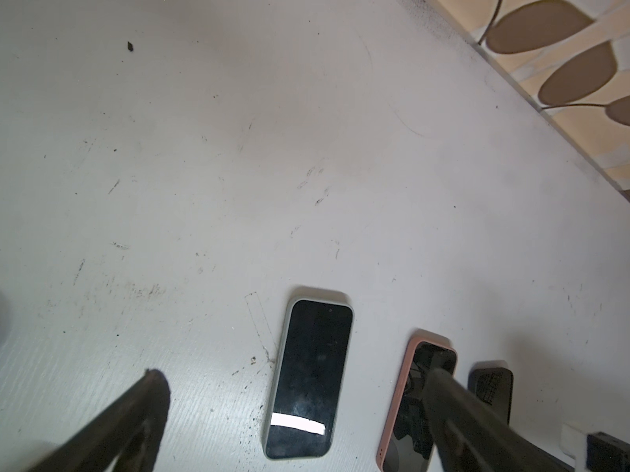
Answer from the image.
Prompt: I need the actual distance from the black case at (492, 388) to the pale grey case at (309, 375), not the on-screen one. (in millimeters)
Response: 283

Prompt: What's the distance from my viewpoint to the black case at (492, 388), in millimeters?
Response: 382

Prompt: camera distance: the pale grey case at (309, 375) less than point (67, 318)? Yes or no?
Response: no

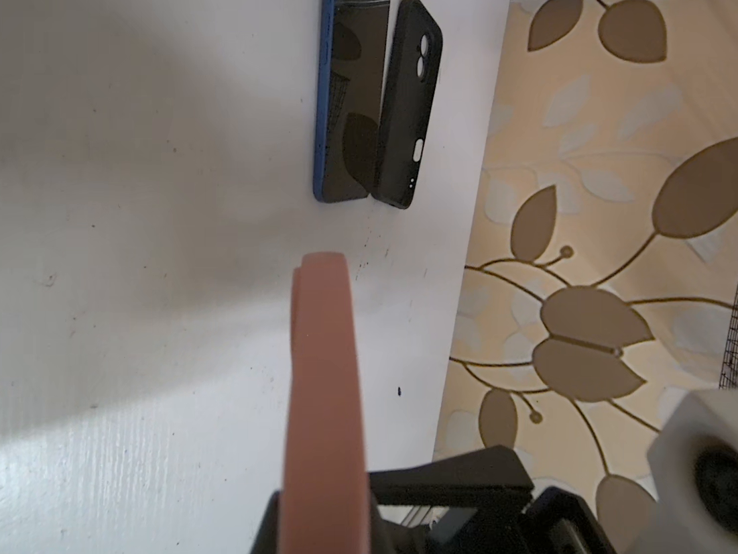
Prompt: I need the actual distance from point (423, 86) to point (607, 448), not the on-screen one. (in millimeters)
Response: 536

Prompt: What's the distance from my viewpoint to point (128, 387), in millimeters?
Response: 185

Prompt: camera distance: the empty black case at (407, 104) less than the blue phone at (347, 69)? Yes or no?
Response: no

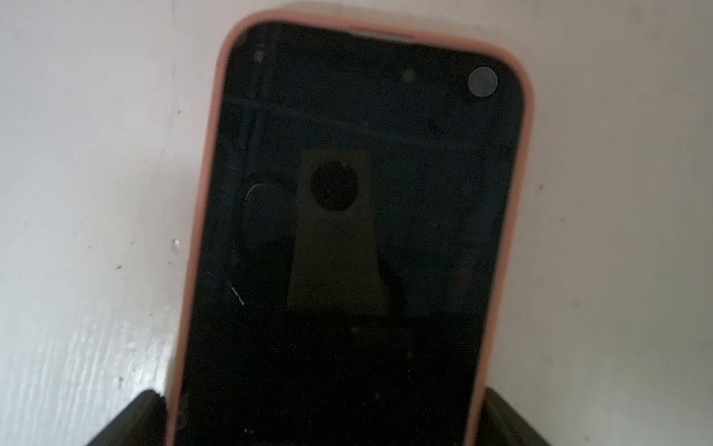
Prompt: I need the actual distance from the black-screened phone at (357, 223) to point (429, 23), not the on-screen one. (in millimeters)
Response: 52

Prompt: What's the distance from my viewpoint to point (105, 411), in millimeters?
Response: 96

